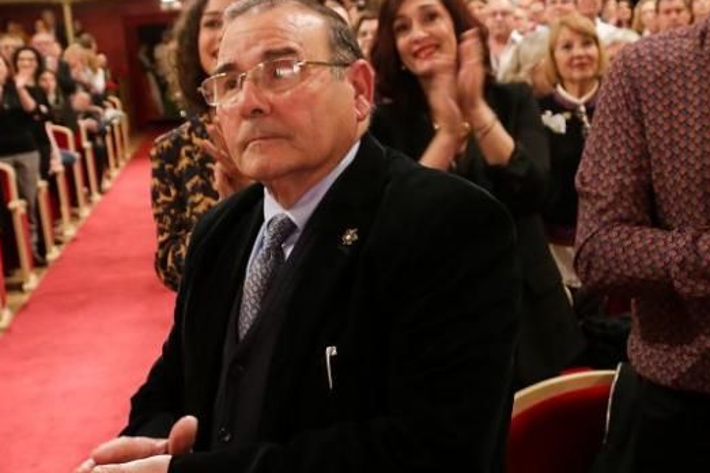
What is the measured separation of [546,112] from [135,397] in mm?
1981

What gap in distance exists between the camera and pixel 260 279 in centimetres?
134

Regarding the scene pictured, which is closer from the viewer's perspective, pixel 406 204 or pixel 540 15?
pixel 406 204

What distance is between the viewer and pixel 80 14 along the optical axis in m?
17.3

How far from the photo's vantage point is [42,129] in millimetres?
7212

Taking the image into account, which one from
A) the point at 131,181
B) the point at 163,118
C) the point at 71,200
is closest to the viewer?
the point at 71,200

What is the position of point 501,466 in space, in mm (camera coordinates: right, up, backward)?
(196, -309, -1297)

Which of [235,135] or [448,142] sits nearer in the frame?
[235,135]

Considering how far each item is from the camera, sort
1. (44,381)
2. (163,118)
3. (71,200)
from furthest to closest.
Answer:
(163,118) → (71,200) → (44,381)

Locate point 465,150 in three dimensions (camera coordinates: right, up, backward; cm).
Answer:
(25, 20, -222)

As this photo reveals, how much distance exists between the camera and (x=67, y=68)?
9.72 metres

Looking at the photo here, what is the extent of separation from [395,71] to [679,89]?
101 cm

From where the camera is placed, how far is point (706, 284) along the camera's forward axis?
1234mm

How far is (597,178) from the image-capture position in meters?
1.41

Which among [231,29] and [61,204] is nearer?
[231,29]

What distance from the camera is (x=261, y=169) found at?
128 cm

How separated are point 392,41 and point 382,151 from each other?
0.99 meters

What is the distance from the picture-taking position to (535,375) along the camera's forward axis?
2173mm

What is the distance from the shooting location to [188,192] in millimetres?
2356

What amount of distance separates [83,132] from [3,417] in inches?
215

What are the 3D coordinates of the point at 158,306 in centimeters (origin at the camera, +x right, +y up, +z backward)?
(-112, -40, -577)

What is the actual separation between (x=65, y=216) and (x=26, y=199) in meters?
1.08

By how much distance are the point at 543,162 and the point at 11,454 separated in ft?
8.39
